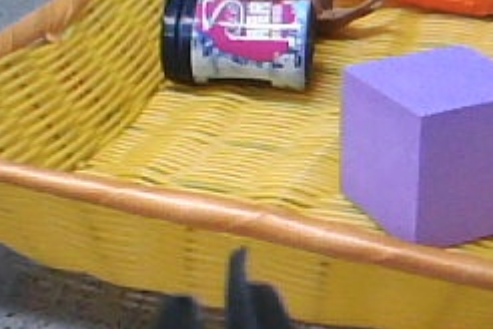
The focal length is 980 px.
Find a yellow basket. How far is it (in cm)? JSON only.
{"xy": [33, 111], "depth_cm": 44.7}
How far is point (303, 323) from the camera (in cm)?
38.0
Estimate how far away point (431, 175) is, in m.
0.379
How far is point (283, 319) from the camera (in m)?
0.104
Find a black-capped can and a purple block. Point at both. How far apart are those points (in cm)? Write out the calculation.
Black-capped can: at (219, 39), depth ≈ 50.9 cm
Purple block: at (441, 125), depth ≈ 37.0 cm
Difference across the image ≈ 9.1 cm
Depth difference = 50.9 - 37.0 = 13.9 cm
Distance = sqrt(difference across the image^2 + depth difference^2) = sqrt(9.1^2 + 13.9^2) = 16.6 cm
